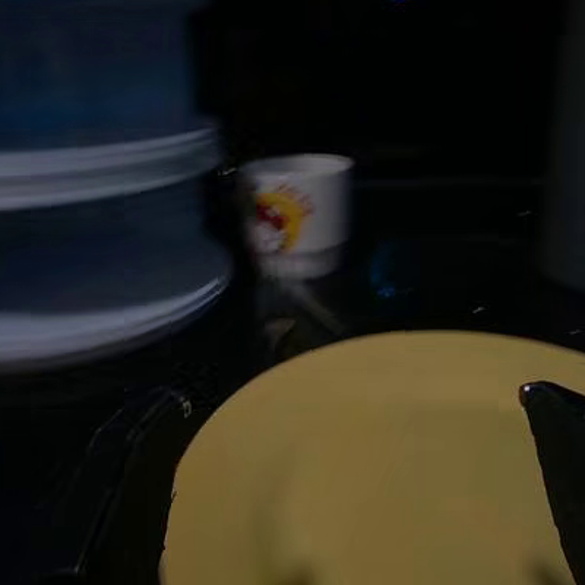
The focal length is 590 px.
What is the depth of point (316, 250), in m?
0.425
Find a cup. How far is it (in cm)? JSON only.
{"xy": [300, 190], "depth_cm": 40.5}
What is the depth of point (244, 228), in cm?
44.6
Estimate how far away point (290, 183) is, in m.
0.402
